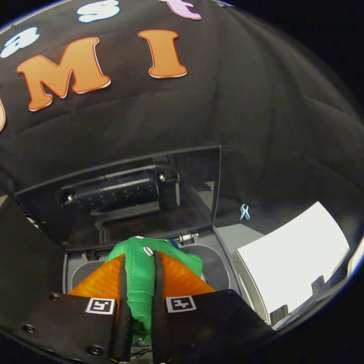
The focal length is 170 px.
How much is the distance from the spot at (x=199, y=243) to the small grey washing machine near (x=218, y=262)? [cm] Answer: 7.1 cm
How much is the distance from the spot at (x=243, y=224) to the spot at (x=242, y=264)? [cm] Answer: 98.1 cm
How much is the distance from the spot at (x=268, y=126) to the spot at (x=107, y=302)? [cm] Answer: 103.2 cm
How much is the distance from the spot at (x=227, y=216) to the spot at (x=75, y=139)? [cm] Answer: 116.8 cm
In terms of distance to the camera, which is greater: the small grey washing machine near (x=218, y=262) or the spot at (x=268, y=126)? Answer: The spot at (x=268, y=126)
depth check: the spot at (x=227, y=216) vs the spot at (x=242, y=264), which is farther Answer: The spot at (x=227, y=216)
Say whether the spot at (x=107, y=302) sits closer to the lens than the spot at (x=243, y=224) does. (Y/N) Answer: Y
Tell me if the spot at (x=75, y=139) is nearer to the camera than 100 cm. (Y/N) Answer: Y
